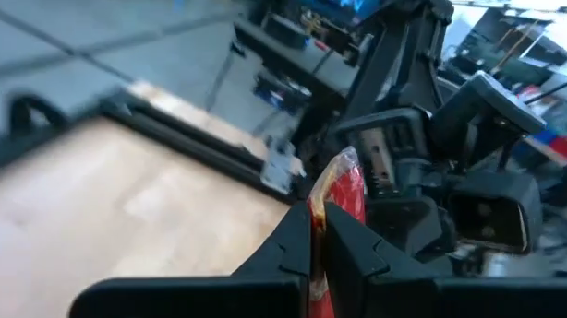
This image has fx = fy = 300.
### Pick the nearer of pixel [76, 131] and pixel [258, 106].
Pixel [76, 131]

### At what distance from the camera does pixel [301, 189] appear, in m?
0.531 metres

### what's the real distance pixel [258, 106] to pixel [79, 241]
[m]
2.600 metres

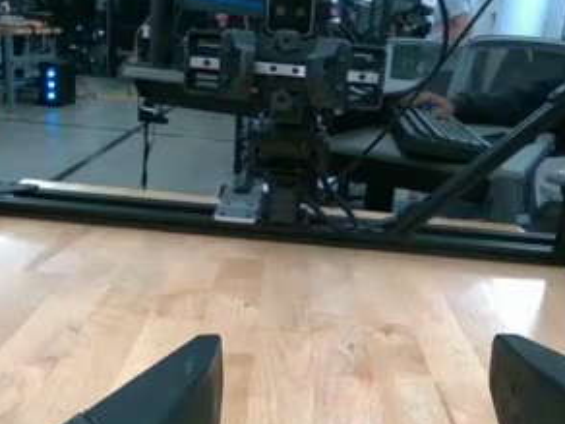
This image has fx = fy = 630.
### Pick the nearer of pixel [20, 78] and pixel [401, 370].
Pixel [401, 370]

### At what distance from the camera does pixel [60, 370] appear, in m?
0.444 metres

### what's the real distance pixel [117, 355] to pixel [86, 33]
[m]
5.594 metres

